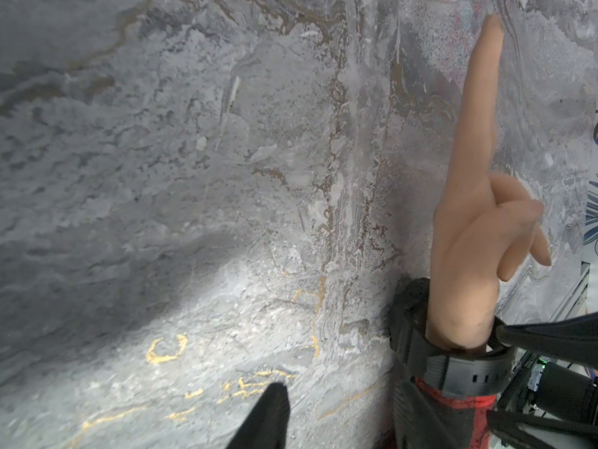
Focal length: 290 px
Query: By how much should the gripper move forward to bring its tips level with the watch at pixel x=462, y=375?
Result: 2.2in
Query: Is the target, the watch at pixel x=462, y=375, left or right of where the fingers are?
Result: right
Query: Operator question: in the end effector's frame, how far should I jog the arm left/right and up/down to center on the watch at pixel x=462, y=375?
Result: 2.8in to the right, then 2.3in down
